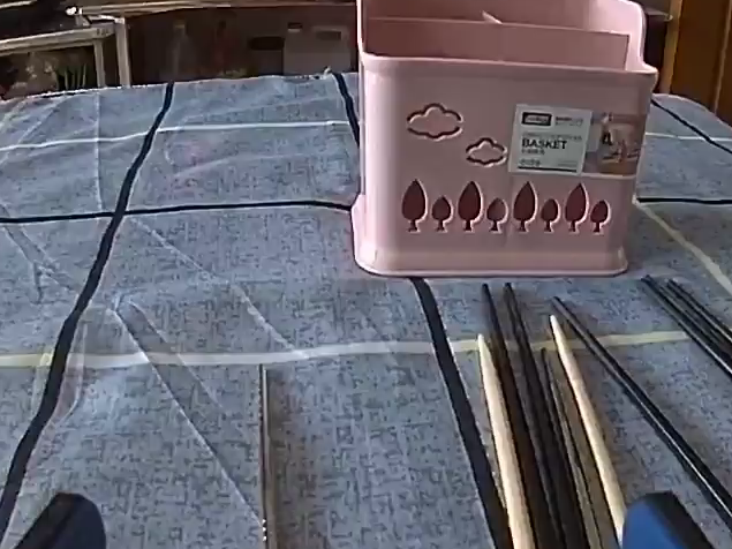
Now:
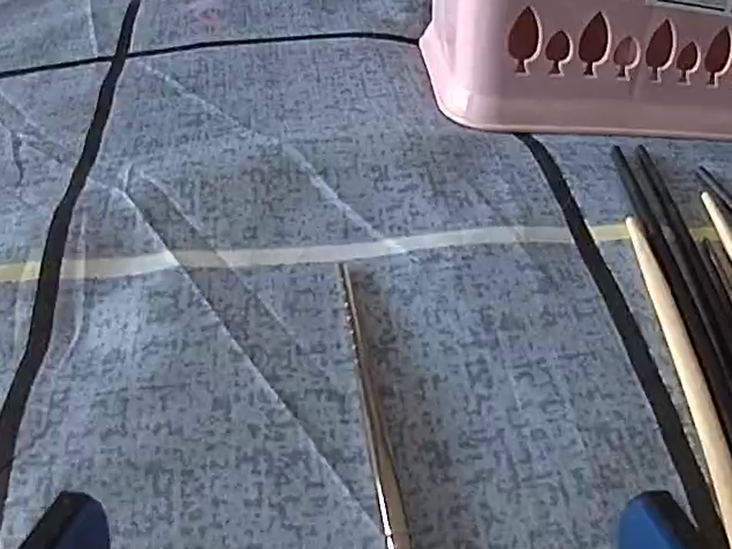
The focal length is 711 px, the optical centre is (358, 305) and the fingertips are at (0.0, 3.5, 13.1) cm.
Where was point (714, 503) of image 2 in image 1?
[506, 521]
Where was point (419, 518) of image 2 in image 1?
[287, 517]
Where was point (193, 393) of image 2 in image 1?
[149, 439]
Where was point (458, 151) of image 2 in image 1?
[359, 290]
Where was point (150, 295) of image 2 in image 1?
[128, 380]
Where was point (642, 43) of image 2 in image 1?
[509, 202]
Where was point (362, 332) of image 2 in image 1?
[268, 408]
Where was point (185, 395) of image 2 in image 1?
[144, 439]
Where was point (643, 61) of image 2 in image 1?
[511, 217]
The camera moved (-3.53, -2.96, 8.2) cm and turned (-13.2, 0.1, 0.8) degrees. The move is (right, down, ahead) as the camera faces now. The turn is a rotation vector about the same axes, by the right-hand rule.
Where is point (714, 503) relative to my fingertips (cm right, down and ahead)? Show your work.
In image 1: (506, 521)
Lens distortion: too large to triangulate
Estimated depth ≈ 14.8 cm
Right of the camera ≈ 8.4 cm
Down from the camera ≈ 4.7 cm
Offset = (right, down, depth) − fingertips = (8.4, 4.7, 14.8) − (0.0, 3.5, 13.1) = (8.4, 1.2, 1.7) cm
If I closed now, would that point be between the fingertips? no
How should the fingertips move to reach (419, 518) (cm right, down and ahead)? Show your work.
In image 1: (287, 517)
Lens distortion: small
Corrected for the turn = (287, 517) rotated by (13.2, -0.1, -0.8) degrees = (290, 348)
Shift in y = 348 − 518 = -170 px
Pixels from centre = 348 − 305 = 43 px
Depth = (focal length × move down − pixels from centre × move ahead) / shift = (711 × (-2.96) − 43 × 8.2) / (-170) = (-2104.56 − 352.6) / (-170) = -2457.16 / (-170) = 14.5 cm
Right of the camera ≈ 1.3 cm
Down from the camera ≈ 4.5 cm
Offset = (right, down, depth) − fingertips = (1.3, 4.5, 14.5) − (0.0, 3.5, 13.1) = (1.3, 1.0, 1.4) cm
If I closed now, would that point be between the fingertips? maybe
